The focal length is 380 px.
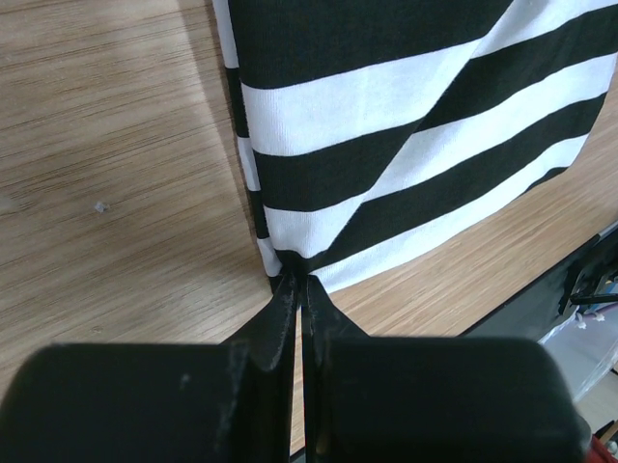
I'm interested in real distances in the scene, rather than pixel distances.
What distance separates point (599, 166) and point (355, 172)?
0.830 feet

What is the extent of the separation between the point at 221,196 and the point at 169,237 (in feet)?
0.068

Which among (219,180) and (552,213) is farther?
(552,213)

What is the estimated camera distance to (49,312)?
0.109 metres

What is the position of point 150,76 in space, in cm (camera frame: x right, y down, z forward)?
(-4.0, -3.9, 9.5)

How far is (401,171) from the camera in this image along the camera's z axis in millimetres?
143

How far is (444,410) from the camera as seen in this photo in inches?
1.19

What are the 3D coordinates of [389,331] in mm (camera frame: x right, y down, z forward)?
(47, 57, 222)

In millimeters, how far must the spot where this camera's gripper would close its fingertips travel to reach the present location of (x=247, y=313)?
26

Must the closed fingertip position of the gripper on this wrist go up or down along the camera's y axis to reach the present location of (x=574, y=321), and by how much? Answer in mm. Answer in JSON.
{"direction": "down", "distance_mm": 83}

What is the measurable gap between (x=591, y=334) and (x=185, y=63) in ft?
2.055

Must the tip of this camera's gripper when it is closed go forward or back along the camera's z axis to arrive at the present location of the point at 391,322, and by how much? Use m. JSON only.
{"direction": "forward", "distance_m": 0.069}

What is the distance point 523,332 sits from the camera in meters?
0.357

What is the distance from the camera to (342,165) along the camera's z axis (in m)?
0.120

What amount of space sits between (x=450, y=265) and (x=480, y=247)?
27 mm

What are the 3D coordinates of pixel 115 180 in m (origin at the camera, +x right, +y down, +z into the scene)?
(-0.052, -0.014, 0.102)

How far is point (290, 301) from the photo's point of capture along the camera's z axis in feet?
0.359

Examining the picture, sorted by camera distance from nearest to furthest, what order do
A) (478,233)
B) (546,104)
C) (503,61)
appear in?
(503,61) → (546,104) → (478,233)

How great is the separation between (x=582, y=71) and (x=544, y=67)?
3.4cm

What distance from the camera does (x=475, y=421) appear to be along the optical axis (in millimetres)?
30

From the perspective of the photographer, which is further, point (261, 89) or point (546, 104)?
point (546, 104)

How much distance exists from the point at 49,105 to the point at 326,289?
11.3 cm

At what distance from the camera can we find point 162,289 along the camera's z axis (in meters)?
0.125

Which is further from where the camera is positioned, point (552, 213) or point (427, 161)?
point (552, 213)

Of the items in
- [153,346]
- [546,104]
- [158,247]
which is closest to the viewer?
[153,346]

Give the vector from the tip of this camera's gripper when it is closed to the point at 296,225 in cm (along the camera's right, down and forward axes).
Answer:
(-0.1, -2.1, -2.4)

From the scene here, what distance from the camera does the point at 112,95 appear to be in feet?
0.302
